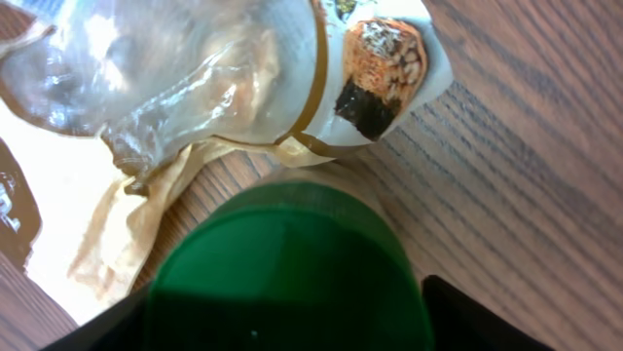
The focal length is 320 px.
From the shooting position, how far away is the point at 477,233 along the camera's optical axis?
144 millimetres

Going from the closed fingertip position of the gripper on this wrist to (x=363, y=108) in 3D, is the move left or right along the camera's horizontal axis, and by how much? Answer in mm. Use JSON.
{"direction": "right", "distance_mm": 18}

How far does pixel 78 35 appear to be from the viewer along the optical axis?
0.427 ft

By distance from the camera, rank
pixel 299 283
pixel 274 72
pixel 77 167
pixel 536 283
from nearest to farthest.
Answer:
pixel 299 283 < pixel 274 72 < pixel 77 167 < pixel 536 283

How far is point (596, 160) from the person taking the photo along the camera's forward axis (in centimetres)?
13.4

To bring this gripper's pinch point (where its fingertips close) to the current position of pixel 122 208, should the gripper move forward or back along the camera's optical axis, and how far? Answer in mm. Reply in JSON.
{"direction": "forward", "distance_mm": 25}

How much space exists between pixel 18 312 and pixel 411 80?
0.25 meters

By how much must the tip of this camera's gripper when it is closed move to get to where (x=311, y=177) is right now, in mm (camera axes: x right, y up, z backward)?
(1, 33, -27)

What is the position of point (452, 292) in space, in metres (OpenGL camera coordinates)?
(0.036, -0.030, -0.079)

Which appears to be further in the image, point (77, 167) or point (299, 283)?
point (77, 167)

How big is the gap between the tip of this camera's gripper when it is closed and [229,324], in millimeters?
33

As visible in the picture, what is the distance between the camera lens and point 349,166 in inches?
5.84

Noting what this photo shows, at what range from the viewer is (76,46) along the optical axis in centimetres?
13.0

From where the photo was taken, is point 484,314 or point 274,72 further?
point 274,72

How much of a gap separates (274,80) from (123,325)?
0.257ft

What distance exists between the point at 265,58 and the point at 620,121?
0.15m

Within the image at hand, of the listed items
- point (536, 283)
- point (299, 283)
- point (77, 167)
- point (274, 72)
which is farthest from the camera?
point (536, 283)

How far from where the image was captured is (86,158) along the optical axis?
0.12m

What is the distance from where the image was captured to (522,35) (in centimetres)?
13.1

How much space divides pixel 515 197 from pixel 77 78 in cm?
19.5

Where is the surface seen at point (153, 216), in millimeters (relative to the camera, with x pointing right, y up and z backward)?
(-64, -18, -129)

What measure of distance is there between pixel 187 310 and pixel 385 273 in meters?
0.04

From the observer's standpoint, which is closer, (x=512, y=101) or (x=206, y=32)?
(x=206, y=32)

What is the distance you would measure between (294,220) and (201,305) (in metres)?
0.03

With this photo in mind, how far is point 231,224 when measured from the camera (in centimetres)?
6.8

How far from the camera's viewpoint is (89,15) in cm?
12.8

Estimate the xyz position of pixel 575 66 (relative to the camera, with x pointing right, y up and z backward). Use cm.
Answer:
(11.1, 4.5, -13.0)
